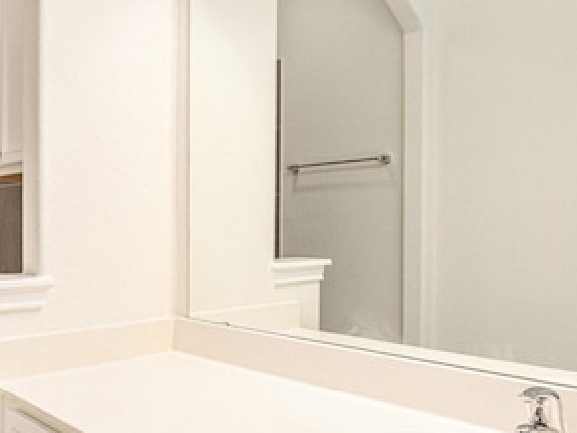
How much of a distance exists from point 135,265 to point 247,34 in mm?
764

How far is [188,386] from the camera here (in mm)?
1464

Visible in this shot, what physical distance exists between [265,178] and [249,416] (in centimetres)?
74

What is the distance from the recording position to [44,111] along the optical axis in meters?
1.58

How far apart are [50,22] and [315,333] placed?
3.51 feet

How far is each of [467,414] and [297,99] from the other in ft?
3.02

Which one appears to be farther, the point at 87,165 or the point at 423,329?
the point at 87,165

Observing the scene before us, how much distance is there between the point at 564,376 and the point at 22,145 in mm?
1529

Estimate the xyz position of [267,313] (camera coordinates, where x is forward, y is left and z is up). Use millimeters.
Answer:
(1690, 62, -270)

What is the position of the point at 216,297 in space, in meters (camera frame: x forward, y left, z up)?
(1.82, 0.22, -0.24)

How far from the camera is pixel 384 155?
4.84 ft

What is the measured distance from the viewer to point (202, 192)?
1.87 meters

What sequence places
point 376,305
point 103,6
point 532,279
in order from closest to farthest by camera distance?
point 532,279 < point 376,305 < point 103,6

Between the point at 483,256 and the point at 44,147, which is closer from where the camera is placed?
the point at 483,256

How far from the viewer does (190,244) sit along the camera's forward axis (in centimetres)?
187

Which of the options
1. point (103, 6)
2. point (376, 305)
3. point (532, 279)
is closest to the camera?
point (532, 279)

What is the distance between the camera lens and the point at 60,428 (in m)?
1.22

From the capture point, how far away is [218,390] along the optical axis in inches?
56.6

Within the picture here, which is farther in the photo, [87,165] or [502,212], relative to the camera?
[87,165]

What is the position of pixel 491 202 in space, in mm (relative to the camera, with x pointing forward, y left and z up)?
(1289, -410, 26)

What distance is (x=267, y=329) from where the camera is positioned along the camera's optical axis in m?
1.67

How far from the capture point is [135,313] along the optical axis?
5.91 feet

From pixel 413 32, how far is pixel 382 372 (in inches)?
30.5
